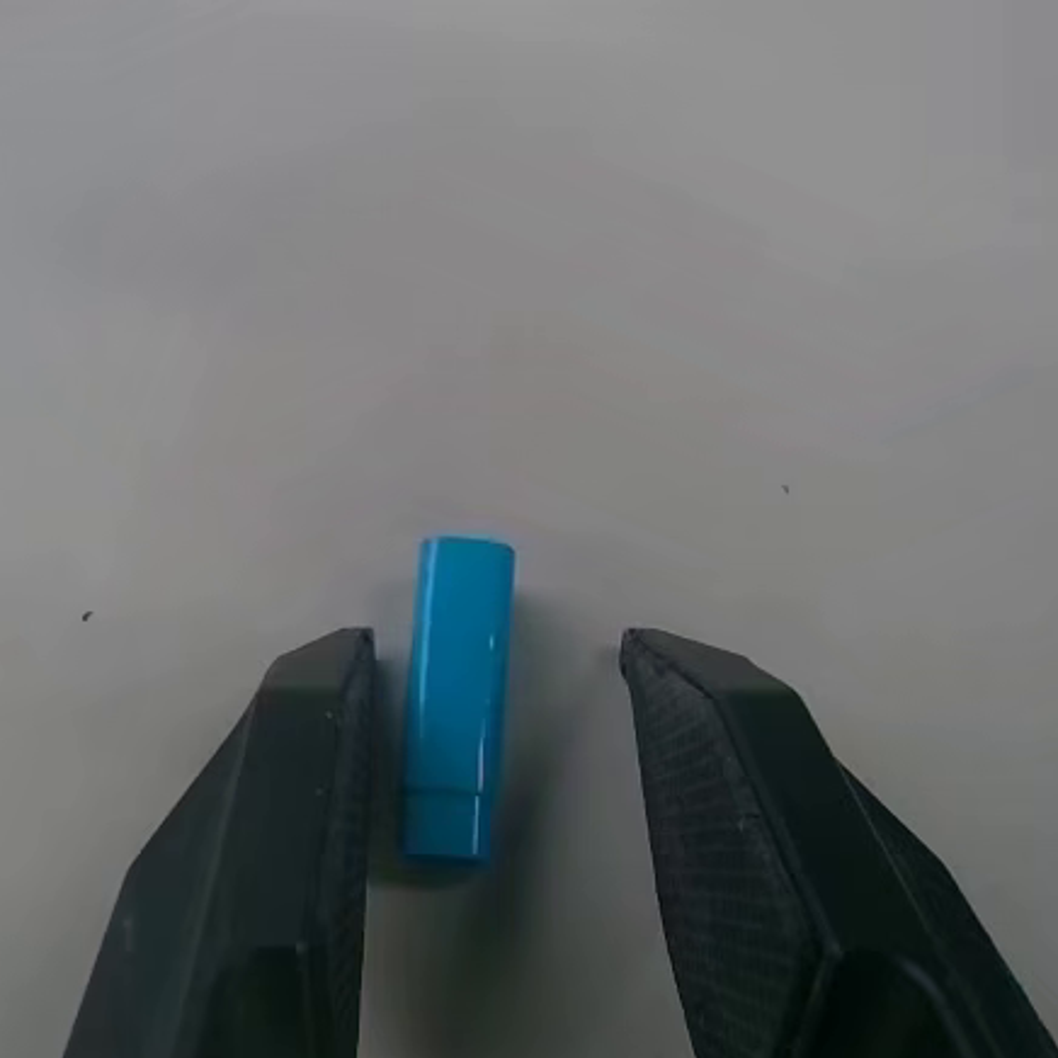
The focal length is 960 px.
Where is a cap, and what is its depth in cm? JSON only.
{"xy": [457, 702], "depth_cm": 9.1}
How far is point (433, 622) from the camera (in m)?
0.093
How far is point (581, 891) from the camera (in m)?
0.092
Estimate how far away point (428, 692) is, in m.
0.092
